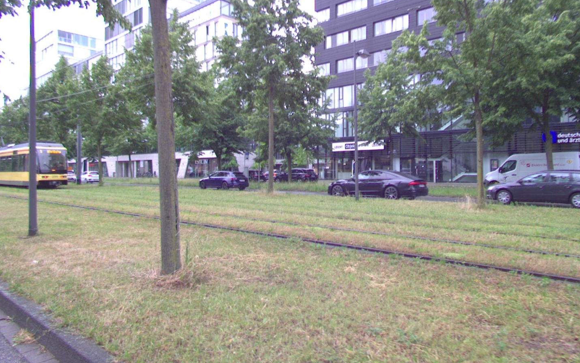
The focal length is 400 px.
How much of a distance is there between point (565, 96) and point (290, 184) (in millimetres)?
21157

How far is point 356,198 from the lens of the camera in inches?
641

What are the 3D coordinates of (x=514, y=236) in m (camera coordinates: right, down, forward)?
(4.36, 1.04, 7.74)

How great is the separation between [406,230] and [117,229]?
21.7ft

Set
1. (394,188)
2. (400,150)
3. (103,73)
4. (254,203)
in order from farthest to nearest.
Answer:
(400,150) > (103,73) > (394,188) > (254,203)

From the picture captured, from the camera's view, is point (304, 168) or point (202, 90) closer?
point (202, 90)

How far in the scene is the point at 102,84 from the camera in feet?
106

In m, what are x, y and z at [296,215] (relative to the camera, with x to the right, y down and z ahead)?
(0.22, 0.95, 11.85)

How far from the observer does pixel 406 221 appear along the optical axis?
10.1m

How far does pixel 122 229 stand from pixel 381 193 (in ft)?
37.7

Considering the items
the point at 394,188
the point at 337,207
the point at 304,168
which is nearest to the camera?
the point at 337,207

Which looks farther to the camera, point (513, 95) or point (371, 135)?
point (371, 135)

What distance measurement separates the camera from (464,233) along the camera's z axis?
797 cm

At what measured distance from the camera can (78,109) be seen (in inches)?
1283

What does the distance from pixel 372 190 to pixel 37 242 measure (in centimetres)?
1345

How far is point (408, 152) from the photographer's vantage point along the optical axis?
43615 mm

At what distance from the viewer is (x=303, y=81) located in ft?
70.1

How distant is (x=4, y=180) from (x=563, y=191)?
125 feet

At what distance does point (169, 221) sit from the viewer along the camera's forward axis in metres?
11.5

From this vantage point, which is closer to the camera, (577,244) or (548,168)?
(577,244)

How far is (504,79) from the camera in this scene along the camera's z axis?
1991 centimetres

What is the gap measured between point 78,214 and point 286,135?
19.5 meters

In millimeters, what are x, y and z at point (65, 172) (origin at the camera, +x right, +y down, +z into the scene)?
(-15569, -637, 28683)
